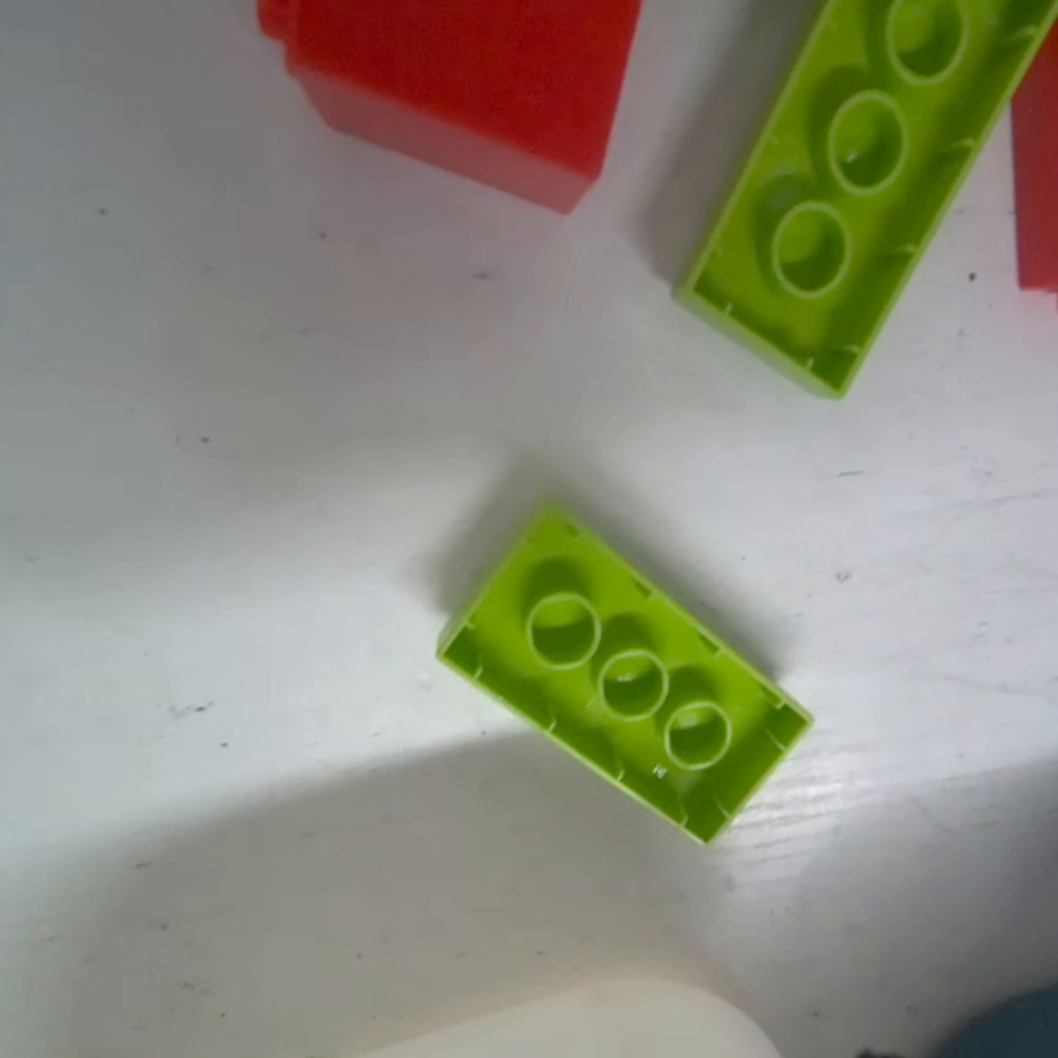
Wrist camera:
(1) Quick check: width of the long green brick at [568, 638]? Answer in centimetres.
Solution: ~3.2 centimetres
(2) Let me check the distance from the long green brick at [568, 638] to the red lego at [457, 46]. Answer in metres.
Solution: ~0.081 metres
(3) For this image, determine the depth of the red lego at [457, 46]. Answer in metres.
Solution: ~0.095 metres
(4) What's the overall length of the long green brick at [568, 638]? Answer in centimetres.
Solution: ~6.2 centimetres
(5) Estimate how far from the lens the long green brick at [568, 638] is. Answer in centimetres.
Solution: ~14.3 centimetres
